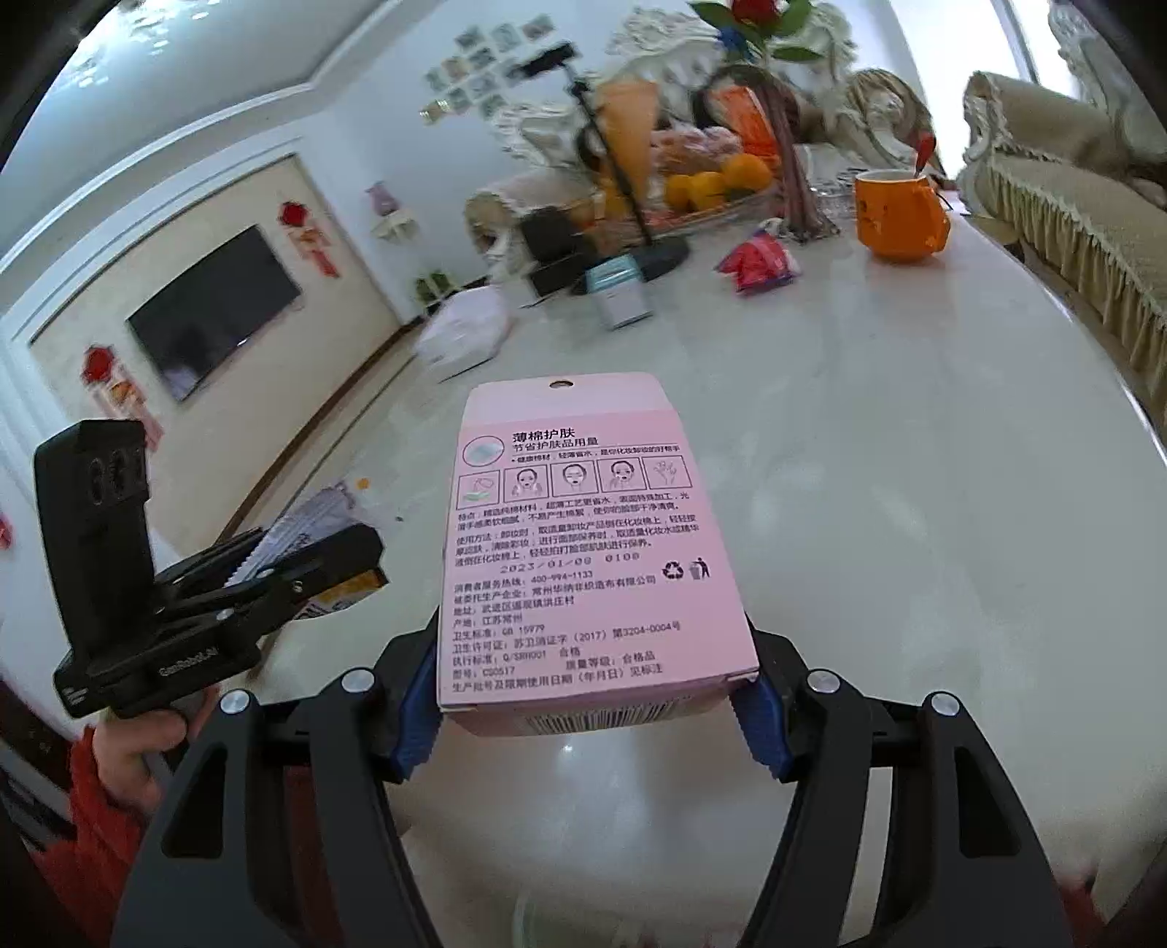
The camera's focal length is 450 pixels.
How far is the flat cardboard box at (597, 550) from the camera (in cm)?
9.5
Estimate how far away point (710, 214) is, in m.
0.528
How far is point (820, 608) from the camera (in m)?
0.153
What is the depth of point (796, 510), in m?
0.191
